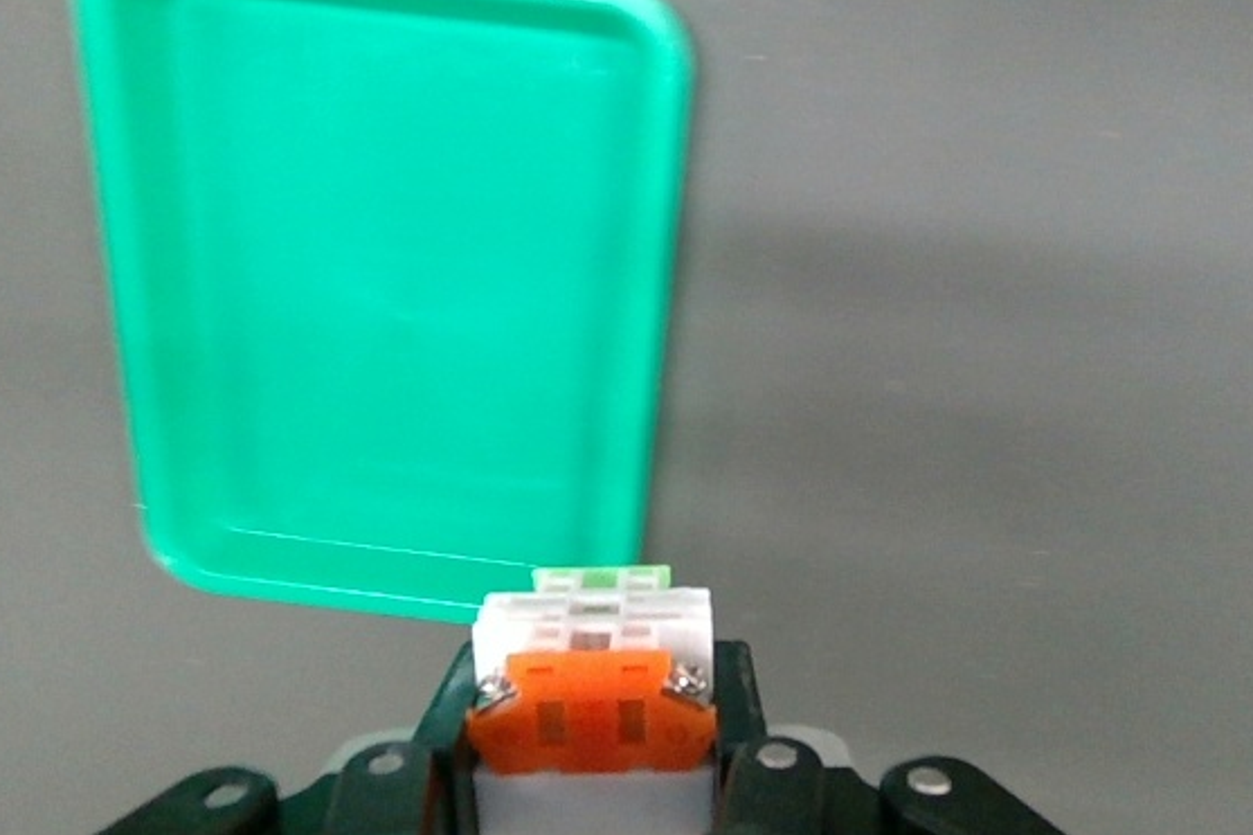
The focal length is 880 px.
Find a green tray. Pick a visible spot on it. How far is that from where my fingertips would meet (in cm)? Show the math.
Where the fingertips would meet: at (606, 728), depth ~ 16.4 cm
Green tray: at (388, 169), depth ~ 41.8 cm
Ahead = object depth - fingertip depth = 41.8 - 16.4 = 25.4 cm
Right of the fingertips ~ -12.1 cm
Down from the fingertips ~ -17.2 cm
Total distance = sqrt(ahead**2 + right**2 + down**2) = sqrt(25.4**2 + (-12.1)**2 + (-17.2)**2) = 33.0 cm
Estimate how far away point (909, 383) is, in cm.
45.0
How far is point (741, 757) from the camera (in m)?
0.117
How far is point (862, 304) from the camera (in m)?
0.435
